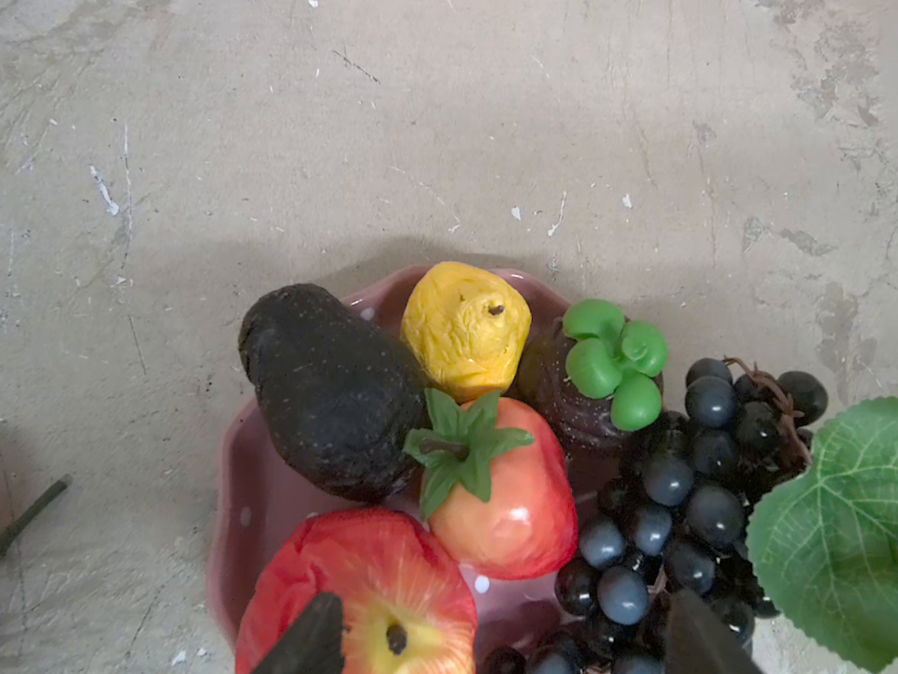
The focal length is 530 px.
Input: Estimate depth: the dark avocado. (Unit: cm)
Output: 17.4 centimeters
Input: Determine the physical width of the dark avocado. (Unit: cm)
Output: 6.6 centimeters
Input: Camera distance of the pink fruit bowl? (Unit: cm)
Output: 19.7 centimeters
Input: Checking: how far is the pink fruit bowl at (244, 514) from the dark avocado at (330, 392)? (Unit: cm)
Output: 6.4 centimeters
